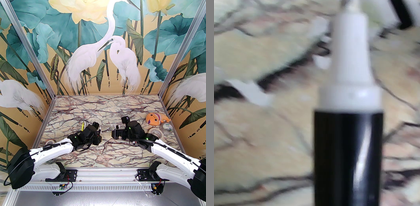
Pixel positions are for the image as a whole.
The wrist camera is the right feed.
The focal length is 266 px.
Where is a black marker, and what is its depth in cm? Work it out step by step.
Position in the image: (347, 186)
Endpoints: (314, 165), (381, 166)
Apparent span = √((381 - 314)² + (166 - 165)²) = 67 px
Actual span ≈ 1.2 cm
Distance from the camera = focal length · actual span / apparent span = 266 · 1.2 / 67 = 4.8 cm
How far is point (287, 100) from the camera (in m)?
0.174
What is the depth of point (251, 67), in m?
0.166
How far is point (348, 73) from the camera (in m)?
0.048
